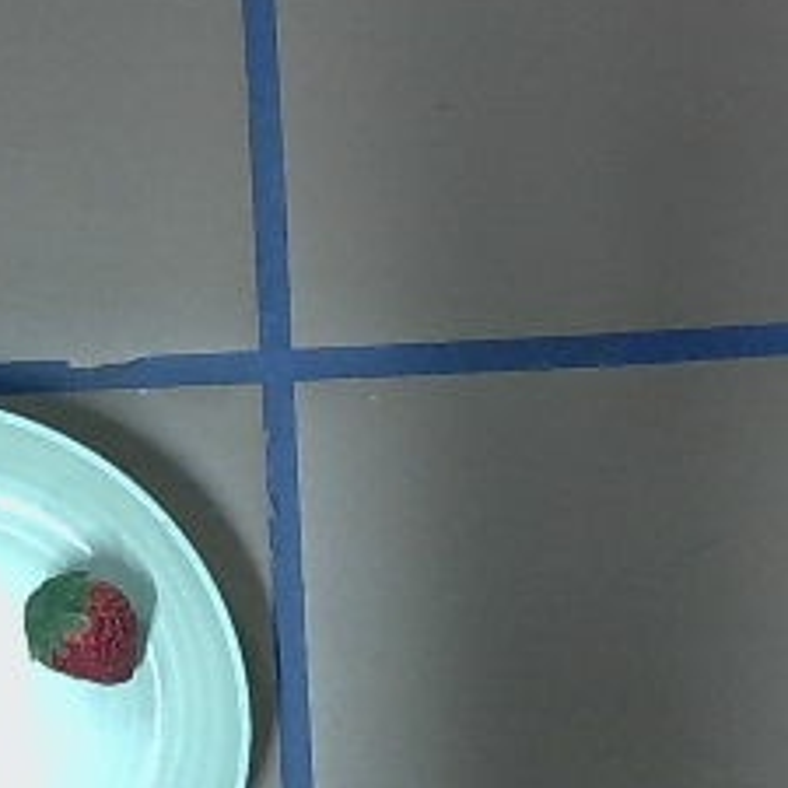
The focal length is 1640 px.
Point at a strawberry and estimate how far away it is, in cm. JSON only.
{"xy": [85, 632], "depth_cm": 47.8}
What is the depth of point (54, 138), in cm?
49.1
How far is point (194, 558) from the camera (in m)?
0.48
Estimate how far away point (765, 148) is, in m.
0.49
